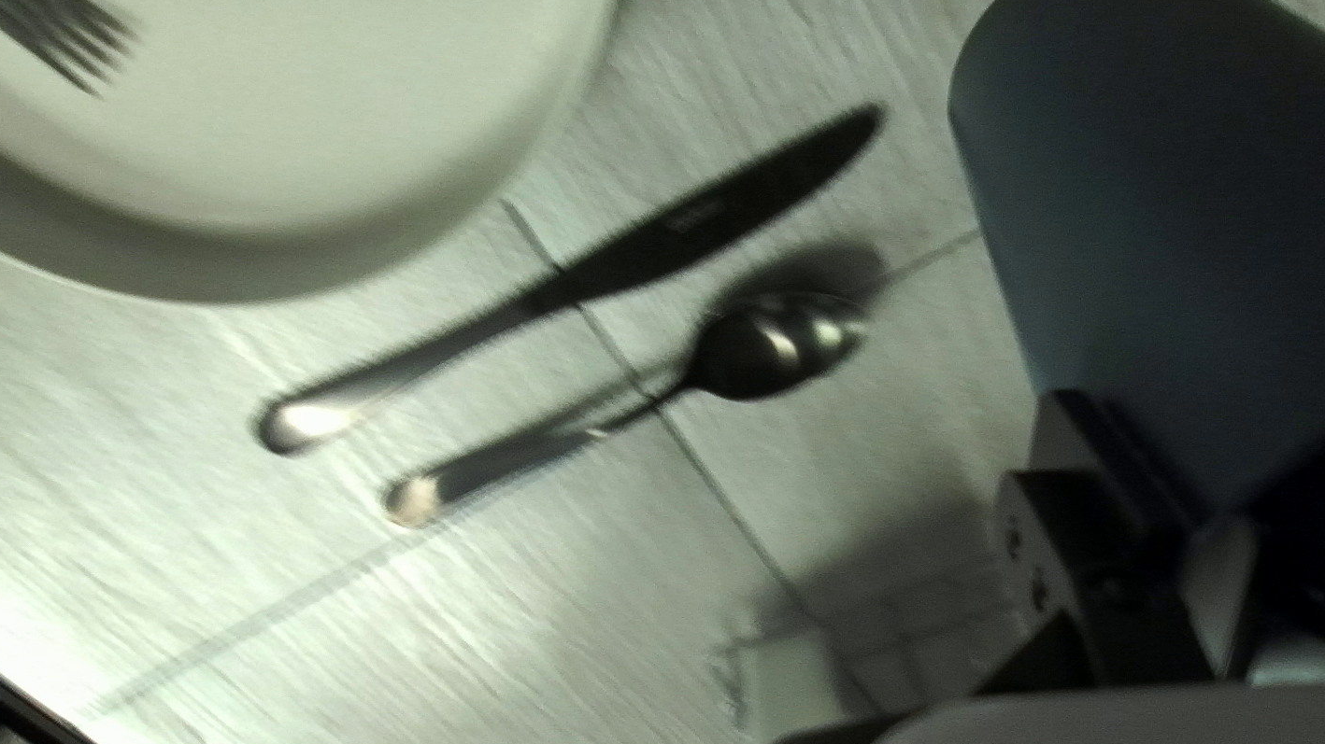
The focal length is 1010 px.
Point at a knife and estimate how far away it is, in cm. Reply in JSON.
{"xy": [722, 212], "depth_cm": 32.8}
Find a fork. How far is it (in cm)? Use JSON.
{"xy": [62, 27], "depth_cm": 29.3}
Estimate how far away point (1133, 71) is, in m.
0.153
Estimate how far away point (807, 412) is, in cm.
37.2
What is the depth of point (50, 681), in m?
0.432
